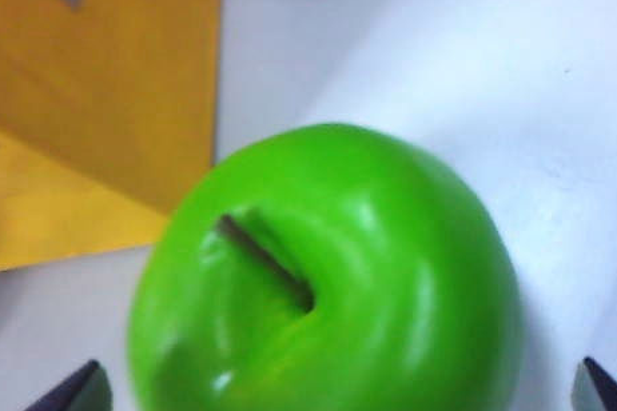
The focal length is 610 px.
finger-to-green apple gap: 0.6 inches.
